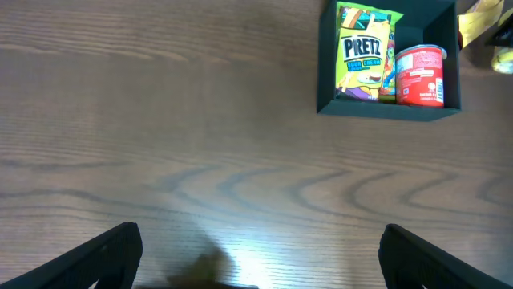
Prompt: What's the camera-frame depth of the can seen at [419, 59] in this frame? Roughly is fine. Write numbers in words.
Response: Forty centimetres.

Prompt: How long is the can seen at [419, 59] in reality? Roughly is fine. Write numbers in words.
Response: Ten centimetres.

